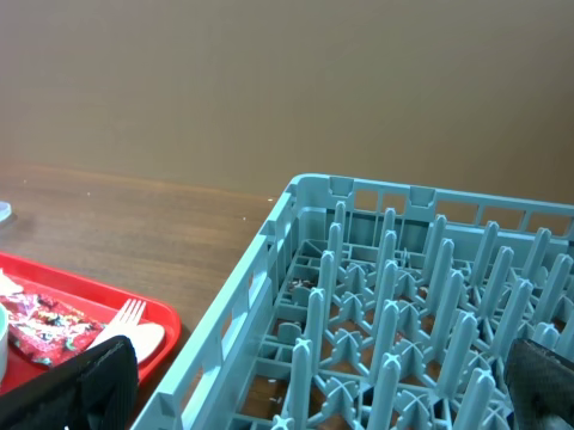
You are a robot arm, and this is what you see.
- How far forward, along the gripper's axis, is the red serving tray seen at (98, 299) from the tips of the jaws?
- 23 centimeters
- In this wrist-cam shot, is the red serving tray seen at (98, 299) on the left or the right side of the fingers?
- left
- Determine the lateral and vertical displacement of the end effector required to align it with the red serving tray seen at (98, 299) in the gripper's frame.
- left by 22 centimeters, down by 16 centimeters
